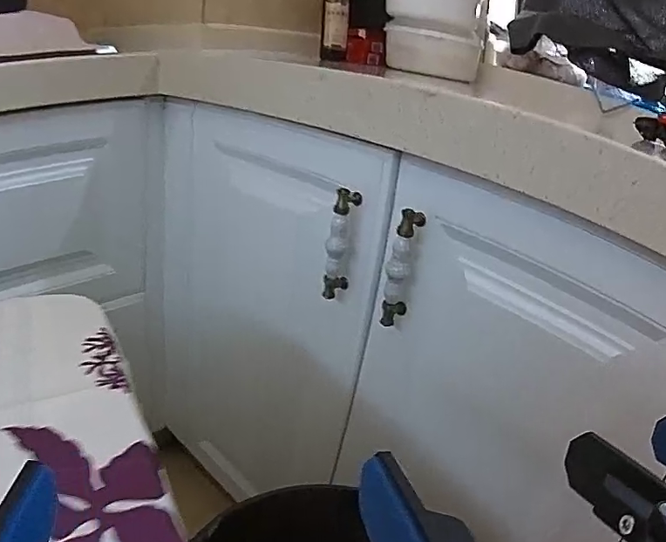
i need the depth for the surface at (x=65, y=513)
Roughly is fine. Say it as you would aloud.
twenty centimetres
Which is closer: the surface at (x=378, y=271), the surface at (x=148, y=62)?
the surface at (x=378, y=271)
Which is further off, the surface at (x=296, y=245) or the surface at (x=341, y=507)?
the surface at (x=296, y=245)
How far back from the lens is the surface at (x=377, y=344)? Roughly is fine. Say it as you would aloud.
fifty-six centimetres
